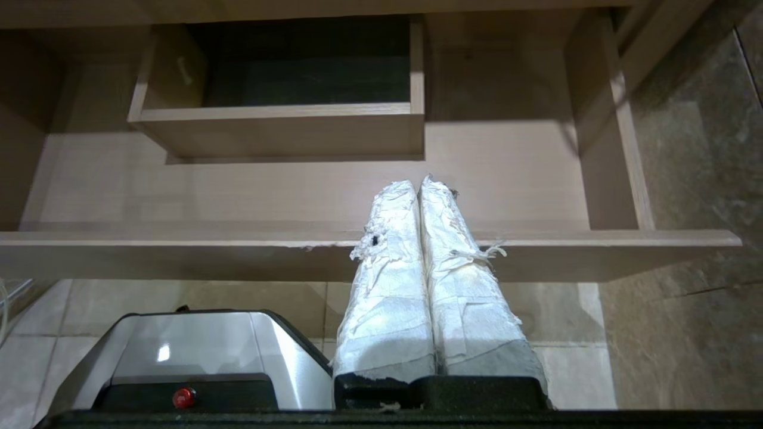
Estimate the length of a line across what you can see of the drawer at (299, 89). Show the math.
Actual span ≈ 41.8 cm
Edges: (134, 92), (423, 87)
Apparent span = sqrt((423 - 134)^2 + (92 - 87)^2) = 289 px
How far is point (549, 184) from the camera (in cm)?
59.3
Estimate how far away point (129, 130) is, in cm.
67.5
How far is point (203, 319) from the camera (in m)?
0.576
